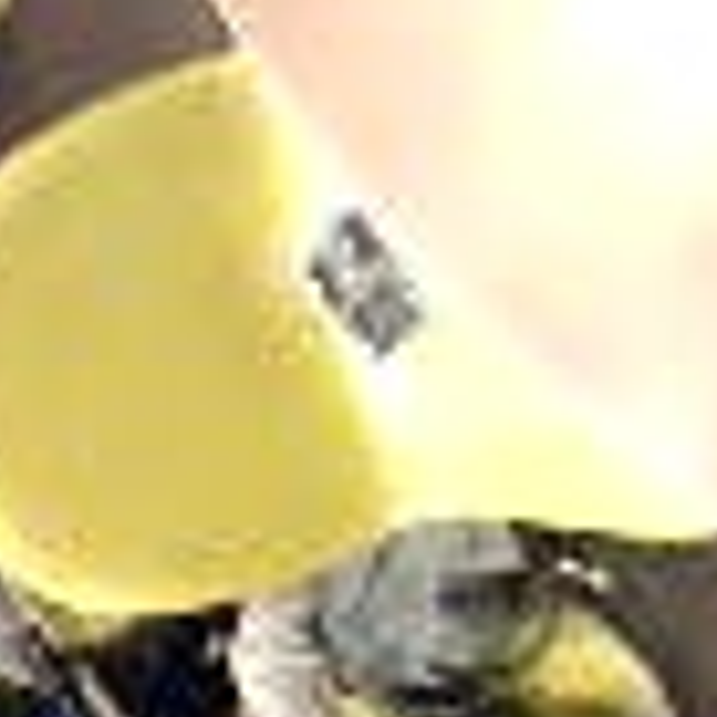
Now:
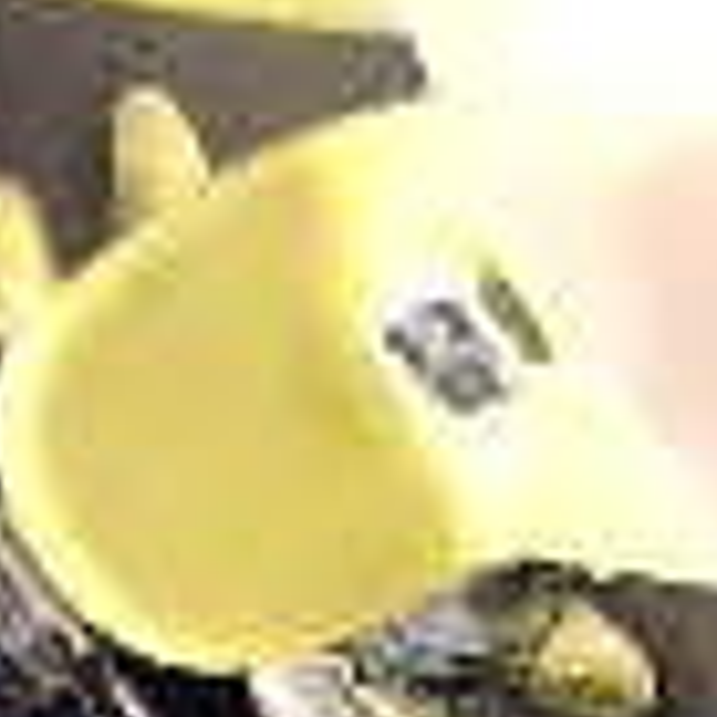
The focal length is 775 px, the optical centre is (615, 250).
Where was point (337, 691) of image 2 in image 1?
[313, 695]
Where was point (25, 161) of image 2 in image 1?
hidden
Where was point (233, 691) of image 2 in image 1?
[216, 693]
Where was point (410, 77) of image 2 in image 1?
hidden
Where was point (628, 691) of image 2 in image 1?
out of view
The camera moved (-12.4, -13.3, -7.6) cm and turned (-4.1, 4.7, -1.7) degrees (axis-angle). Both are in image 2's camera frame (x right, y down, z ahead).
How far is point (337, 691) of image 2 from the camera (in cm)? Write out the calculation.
In image 1: (313, 695)
Lens distortion: too large to triangulate
Estimated depth ≈ 116.2 cm
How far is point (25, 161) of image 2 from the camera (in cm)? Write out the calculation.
In image 1: hidden, so can't triangulate
Estimated depth ≈ 211.2 cm
